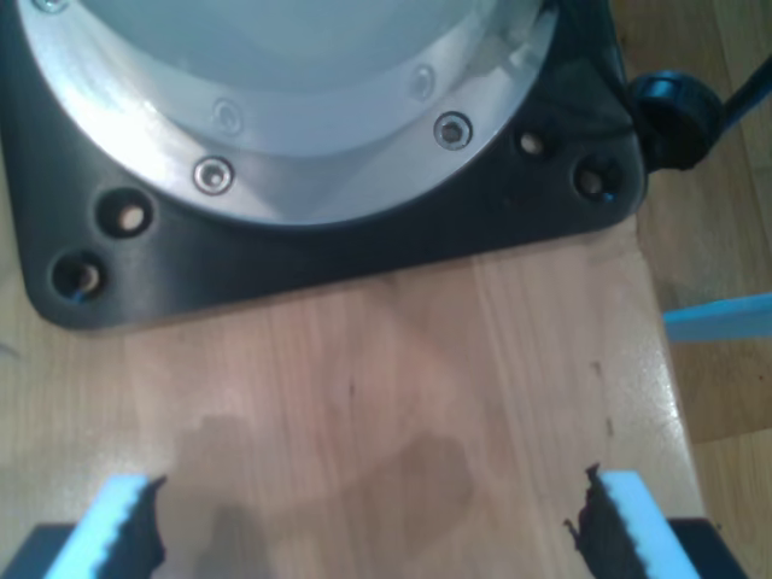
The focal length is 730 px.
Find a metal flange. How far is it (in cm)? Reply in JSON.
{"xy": [303, 98], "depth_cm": 10.2}
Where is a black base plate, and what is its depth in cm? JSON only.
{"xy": [363, 253], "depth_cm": 15.9}
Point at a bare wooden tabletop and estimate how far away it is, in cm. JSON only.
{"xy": [398, 363], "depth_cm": 17.4}
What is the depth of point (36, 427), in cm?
16.8
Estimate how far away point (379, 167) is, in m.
0.143
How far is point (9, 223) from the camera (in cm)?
17.1
